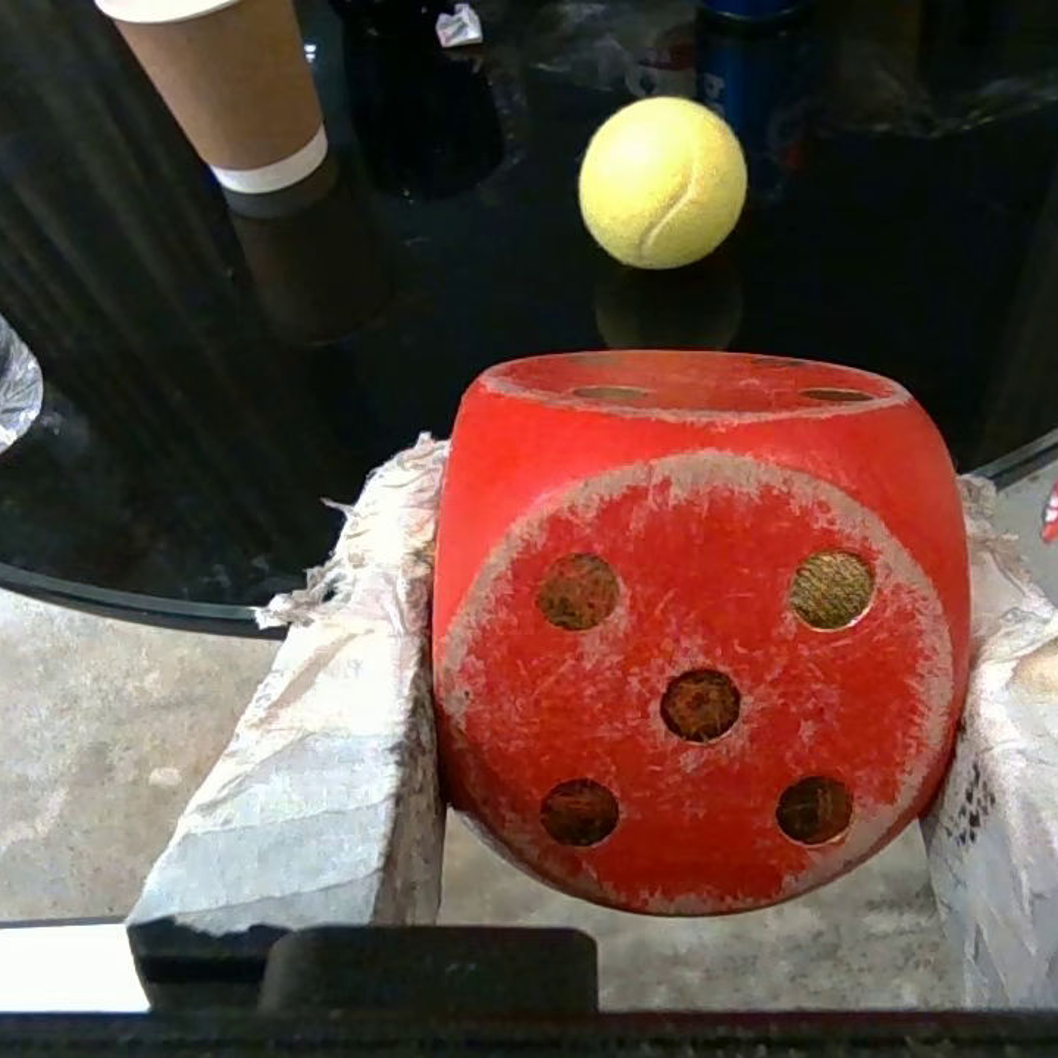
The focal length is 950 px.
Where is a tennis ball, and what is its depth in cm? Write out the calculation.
Position in the image: (661, 181)
Endpoints: (663, 97), (663, 271)
Size in the image = 271 - 97 = 174 px
Actual size ≈ 6.2 cm
Depth = focal length · actual size / size in the image = 950 · 6.2 / 174 = 33.9 cm
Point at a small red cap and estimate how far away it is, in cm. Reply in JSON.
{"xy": [1055, 509], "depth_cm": 79.1}
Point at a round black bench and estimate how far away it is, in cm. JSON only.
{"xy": [88, 581], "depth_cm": 34.0}
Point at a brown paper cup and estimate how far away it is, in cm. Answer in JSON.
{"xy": [232, 90], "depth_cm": 41.0}
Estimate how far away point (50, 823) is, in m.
0.751
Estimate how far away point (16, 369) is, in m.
0.374
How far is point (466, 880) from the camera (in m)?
0.696
